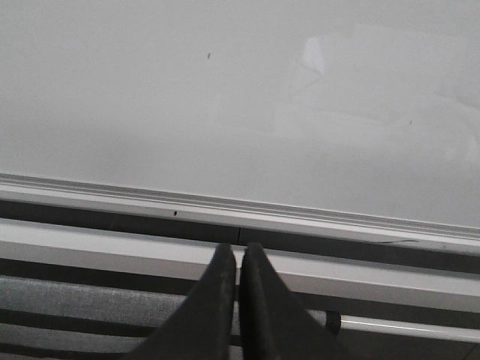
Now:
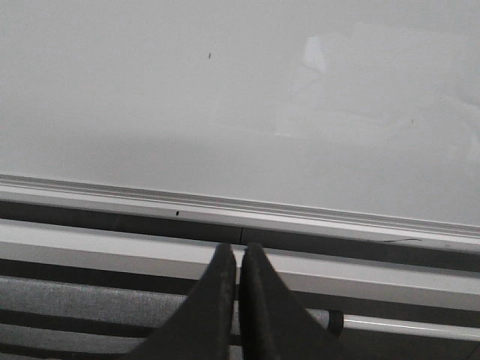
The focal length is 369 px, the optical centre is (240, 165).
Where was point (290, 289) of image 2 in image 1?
[289, 289]
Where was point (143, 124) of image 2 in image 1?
[142, 123]
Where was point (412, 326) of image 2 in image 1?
[408, 327]
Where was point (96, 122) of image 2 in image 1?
[94, 122]
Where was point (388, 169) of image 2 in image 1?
[386, 170]
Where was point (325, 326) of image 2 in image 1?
[322, 327]
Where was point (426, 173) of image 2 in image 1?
[423, 175]
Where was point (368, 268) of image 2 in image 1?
[365, 269]
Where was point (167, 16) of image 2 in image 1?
[166, 16]
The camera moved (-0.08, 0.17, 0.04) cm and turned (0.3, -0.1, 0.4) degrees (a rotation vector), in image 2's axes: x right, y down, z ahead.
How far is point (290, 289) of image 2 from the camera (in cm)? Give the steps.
Same point in image 1: (289, 289)
Lens distortion: small
Without the rotation = (289, 289) rotated by (-0.3, 0.1, -0.4) degrees = (291, 291)
Parallax in y = 291 − 289 = 2 px, too small to triangulate
Estimated depth ≈ 29.4 cm
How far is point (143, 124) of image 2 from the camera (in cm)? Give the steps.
Same point in image 1: (142, 123)
Lens distortion: small
Without the rotation = (142, 123) rotated by (-0.3, 0.1, -0.4) degrees = (142, 126)
Parallax in y = 126 − 124 = 2 px, too small to triangulate
Estimated depth ≈ 25.9 cm
